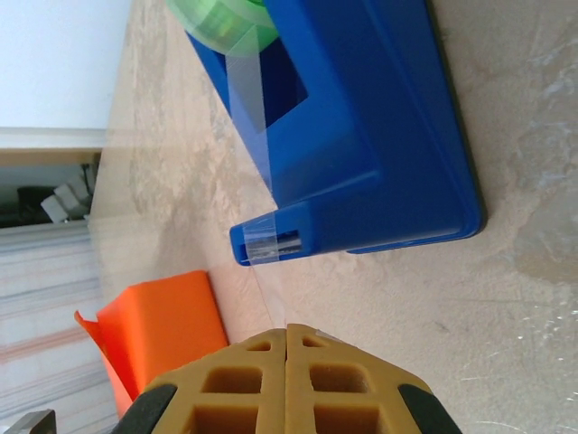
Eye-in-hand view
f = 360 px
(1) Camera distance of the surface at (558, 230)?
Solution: approx. 4.0 in
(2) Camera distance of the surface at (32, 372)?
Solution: approx. 28.8 in
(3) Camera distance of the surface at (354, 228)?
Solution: approx. 3.5 in
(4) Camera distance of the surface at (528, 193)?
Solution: approx. 4.2 in
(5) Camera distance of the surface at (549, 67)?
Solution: approx. 3.9 in
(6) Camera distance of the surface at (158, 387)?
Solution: approx. 2.5 in
